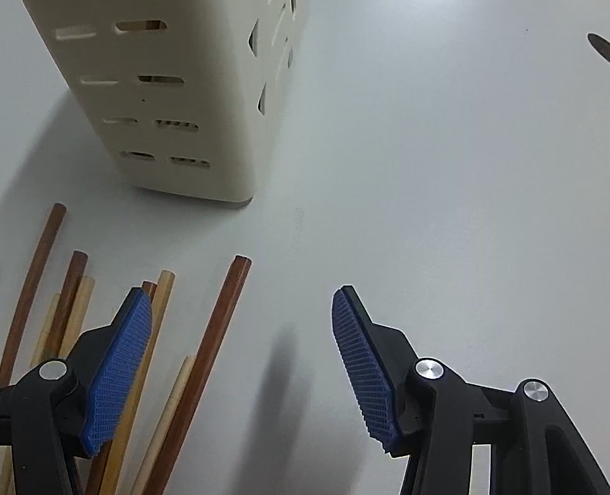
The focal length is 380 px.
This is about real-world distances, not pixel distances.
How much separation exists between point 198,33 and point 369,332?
96mm

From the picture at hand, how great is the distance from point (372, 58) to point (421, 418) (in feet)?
0.717

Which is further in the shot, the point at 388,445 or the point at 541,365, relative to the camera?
the point at 541,365

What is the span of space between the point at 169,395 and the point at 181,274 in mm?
53

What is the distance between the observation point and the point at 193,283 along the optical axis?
0.159 metres

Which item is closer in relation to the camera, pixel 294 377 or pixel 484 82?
pixel 294 377

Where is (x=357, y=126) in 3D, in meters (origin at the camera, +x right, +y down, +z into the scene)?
(0.030, -0.065, 0.198)

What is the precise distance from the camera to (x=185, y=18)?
8.7cm

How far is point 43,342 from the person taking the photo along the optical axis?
0.463 feet

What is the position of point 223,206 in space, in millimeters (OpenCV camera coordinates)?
(-38, -19, 175)

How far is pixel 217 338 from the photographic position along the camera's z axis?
0.150 meters

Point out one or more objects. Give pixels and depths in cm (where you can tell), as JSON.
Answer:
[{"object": "holder", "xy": [151, 38], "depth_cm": 9.3}, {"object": "loose chopsticks", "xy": [139, 371]}]

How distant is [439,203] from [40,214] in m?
0.209

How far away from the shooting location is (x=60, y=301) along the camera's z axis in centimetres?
15.0

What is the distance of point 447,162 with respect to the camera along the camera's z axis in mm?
190

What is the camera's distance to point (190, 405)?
13.7 centimetres

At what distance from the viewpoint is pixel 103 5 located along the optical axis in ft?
0.266

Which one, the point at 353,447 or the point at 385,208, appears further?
the point at 385,208
